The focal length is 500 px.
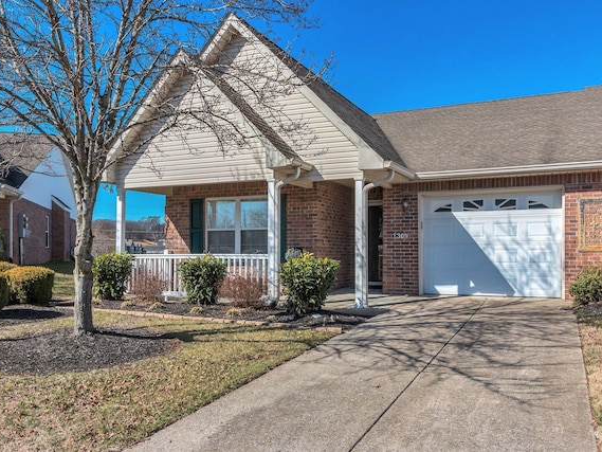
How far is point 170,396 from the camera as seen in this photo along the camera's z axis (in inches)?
188

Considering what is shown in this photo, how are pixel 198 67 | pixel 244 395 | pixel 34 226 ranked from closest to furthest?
pixel 244 395 < pixel 198 67 < pixel 34 226

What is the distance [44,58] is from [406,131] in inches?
384

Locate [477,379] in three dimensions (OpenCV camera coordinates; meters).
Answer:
(1.87, 1.62, 5.22)

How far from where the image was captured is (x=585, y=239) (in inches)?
400

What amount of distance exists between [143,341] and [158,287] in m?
3.52

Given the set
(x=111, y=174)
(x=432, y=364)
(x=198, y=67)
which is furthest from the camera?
(x=111, y=174)

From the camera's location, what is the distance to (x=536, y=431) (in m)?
3.93

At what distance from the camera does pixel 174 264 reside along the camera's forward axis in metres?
11.3

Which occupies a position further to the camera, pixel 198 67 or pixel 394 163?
pixel 394 163

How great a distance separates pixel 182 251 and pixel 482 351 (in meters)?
9.27

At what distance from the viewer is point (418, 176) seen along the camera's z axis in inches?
446

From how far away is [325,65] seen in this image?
7.70 metres

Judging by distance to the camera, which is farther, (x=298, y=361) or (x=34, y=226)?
(x=34, y=226)

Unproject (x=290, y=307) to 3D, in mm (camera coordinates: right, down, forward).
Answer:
(-188, 1451, 8838)

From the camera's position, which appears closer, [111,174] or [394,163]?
[394,163]

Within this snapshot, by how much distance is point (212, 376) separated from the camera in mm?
5377

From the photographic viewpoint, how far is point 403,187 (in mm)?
11930

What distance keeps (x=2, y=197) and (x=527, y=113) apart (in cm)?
1763

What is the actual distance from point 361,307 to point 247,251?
419 centimetres

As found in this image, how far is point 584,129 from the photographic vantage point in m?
11.3

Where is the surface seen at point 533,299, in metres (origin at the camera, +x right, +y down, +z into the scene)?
(5.04, 1.58, 10.69)

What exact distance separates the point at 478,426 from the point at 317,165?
6.93 meters
